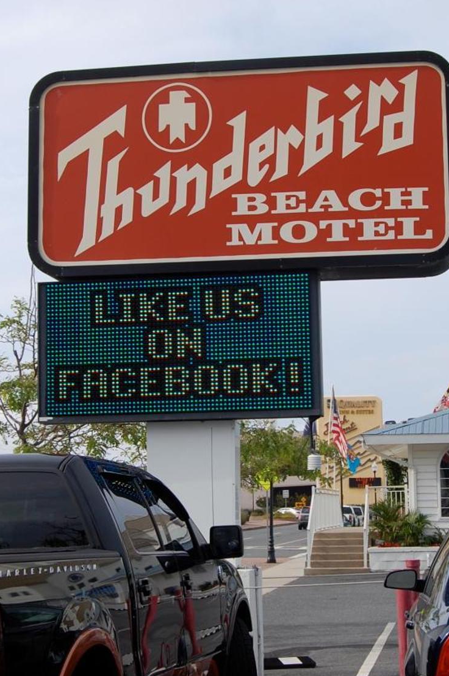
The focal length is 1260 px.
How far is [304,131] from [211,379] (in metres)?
2.78

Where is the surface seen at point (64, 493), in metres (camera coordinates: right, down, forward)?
(-0.82, 0.80, 6.51)

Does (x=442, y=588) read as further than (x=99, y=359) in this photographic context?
No

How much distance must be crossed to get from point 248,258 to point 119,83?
2387 millimetres

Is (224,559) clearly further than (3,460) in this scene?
Yes

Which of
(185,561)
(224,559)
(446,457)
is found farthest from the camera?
(446,457)

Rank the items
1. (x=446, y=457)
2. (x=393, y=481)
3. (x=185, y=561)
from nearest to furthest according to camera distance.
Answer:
(x=185, y=561) < (x=446, y=457) < (x=393, y=481)

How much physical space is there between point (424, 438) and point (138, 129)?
17.3 meters

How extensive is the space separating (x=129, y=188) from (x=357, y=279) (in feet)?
8.32

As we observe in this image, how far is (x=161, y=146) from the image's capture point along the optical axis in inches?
509

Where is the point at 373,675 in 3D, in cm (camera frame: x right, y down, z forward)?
(137, 310, 1160)

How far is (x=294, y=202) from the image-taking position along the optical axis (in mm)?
12656

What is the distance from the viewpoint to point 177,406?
12087mm

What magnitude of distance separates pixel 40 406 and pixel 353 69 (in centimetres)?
469

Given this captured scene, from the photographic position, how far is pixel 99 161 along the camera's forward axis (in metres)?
13.0

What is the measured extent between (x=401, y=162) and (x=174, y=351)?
9.89ft

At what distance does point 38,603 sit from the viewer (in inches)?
202

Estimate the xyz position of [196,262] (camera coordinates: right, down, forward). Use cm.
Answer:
(-28, -76, 1256)

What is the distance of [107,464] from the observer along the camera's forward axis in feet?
23.4

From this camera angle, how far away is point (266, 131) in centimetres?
1283

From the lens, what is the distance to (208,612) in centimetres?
810

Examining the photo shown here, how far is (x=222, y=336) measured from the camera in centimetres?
1221

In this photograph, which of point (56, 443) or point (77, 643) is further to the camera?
point (56, 443)
